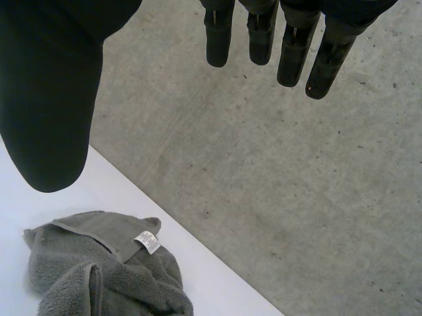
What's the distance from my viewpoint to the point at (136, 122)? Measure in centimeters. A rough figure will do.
75
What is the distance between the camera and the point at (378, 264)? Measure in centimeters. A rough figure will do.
60
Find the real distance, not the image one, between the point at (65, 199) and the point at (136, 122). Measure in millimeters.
294
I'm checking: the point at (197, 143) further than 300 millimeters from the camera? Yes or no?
Yes.
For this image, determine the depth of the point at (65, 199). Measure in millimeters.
553
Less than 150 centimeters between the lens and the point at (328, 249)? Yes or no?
Yes.
